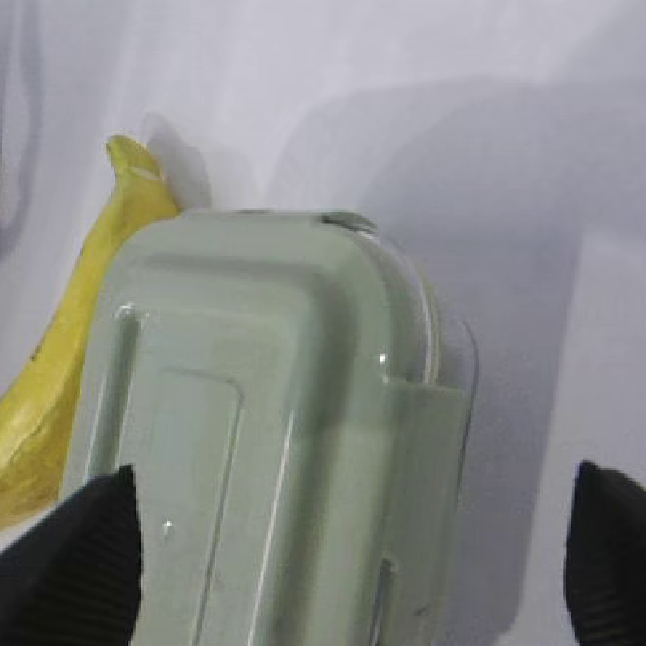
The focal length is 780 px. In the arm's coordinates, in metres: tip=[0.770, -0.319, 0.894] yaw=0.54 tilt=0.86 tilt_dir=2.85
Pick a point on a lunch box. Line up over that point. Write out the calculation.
Lunch box: at (274, 481)
Going straight down, the gripper lands at: (551, 508)
Gap right in the image ~ -0.030 m
Gap up in the image ~ 0.006 m
Image right, in the arm's axes = (cos(yaw), sin(yaw)) = (cos(0.54), sin(0.54)) = (0.858, 0.514)
Image up, in the arm's axes = (-sin(yaw), cos(yaw)) = (-0.514, 0.858)
Move = gap right * image right + gap up * image up = -0.030 * (0.858, 0.514) + 0.006 * (-0.514, 0.858) = (-0.029, -0.010) m
New position = tip + move = (0.770, -0.319) + (-0.029, -0.010) = (0.741, -0.329) m
Length of the move = sqrt((-0.029)**2 + (-0.010)**2) = 0.031 m
Lined up already (within 0.02 m)? 0.031 >= 0.02, so no
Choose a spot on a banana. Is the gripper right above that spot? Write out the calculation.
Banana: at (50, 401)
Going straight down, the gripper lands at: (551, 508)
Gap right in the image ~ -0.154 m
Gap up in the image ~ 0.033 m
Image right, in the arm's axes = (cos(yaw), sin(yaw)) = (cos(0.54), sin(0.54)) = (0.858, 0.514)
Image up, in the arm's axes = (-sin(yaw), cos(yaw)) = (-0.514, 0.858)
Move = gap right * image right + gap up * image up = -0.154 * (0.858, 0.514) + 0.033 * (-0.514, 0.858) = (-0.149, -0.051) m
New position = tip + move = (0.770, -0.319) + (-0.149, -0.051) = (0.621, -0.370) m
Length of the move = sqrt((-0.149)**2 + (-0.051)**2) = 0.157 m
Lined up (within 0.02 m)? 0.157 >= 0.02, so no
